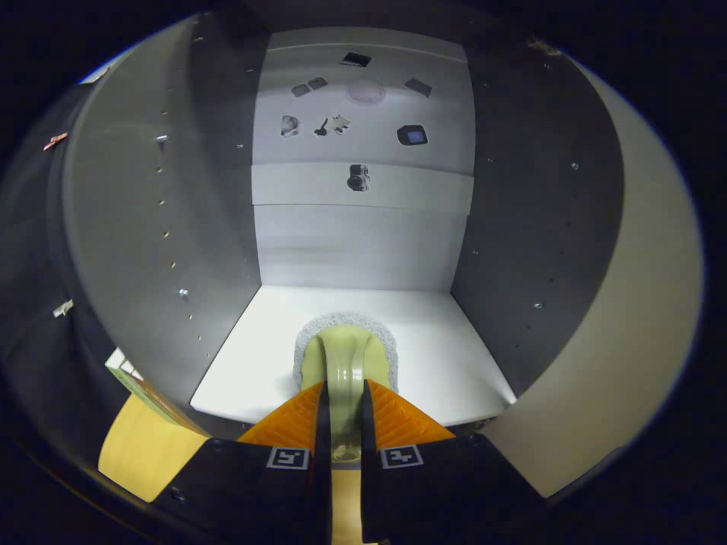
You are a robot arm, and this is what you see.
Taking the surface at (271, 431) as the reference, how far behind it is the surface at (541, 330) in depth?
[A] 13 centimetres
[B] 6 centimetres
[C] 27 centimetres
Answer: [A]
